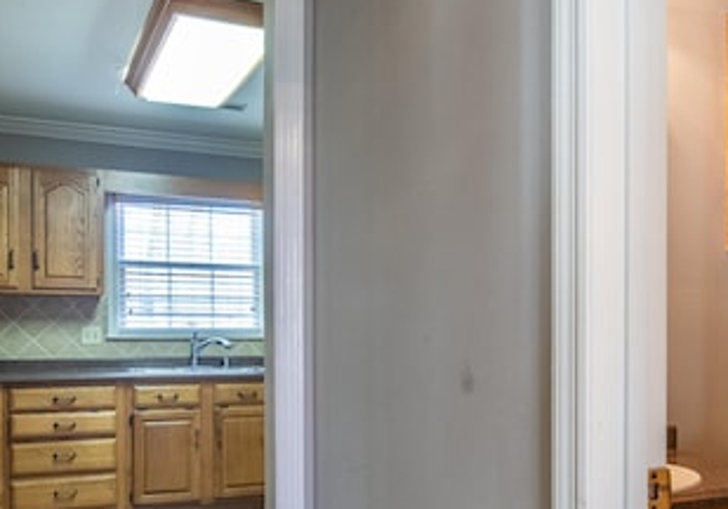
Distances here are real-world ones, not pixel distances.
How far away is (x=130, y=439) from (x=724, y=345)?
370 centimetres

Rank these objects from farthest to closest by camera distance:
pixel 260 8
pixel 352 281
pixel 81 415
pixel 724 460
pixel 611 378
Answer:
pixel 81 415 → pixel 260 8 → pixel 724 460 → pixel 352 281 → pixel 611 378

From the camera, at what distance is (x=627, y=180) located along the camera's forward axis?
102 cm

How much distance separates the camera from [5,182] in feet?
16.9

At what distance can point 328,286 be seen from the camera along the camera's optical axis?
6.46ft

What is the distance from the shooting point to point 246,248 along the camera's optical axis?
5.94 m

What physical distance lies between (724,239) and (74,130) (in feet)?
14.2

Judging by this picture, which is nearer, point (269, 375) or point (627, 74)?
point (627, 74)

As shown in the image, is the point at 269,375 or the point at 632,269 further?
the point at 269,375

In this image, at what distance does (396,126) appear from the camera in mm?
1615

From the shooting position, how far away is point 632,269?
3.31 feet

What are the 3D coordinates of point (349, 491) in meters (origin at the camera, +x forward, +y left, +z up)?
(1.78, 0.03, -0.55)

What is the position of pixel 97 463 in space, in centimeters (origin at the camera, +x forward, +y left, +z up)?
(487, 158, -127)

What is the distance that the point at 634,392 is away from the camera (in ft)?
3.26

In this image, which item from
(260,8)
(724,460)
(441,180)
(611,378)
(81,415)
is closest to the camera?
(611,378)

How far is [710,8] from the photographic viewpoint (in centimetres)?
256

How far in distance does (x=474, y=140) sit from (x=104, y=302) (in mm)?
4697

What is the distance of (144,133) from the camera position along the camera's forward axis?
5614mm

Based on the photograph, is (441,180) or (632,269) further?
(441,180)

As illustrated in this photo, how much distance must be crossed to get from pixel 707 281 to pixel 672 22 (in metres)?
0.84

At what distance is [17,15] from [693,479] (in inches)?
133

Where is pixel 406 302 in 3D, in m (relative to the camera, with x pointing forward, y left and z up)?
(1.53, -0.09, -0.10)

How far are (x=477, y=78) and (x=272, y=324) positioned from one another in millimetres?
973
